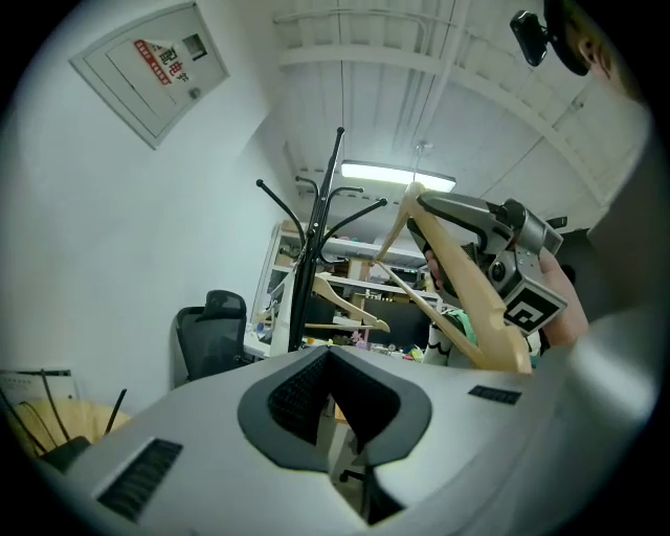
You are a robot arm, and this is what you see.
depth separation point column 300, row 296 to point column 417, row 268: 1.86 m
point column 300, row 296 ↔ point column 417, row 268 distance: 2.32 m
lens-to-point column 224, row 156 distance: 0.67 m
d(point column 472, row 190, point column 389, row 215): 1.34 m
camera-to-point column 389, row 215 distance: 2.51 m
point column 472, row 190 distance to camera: 1.71 m
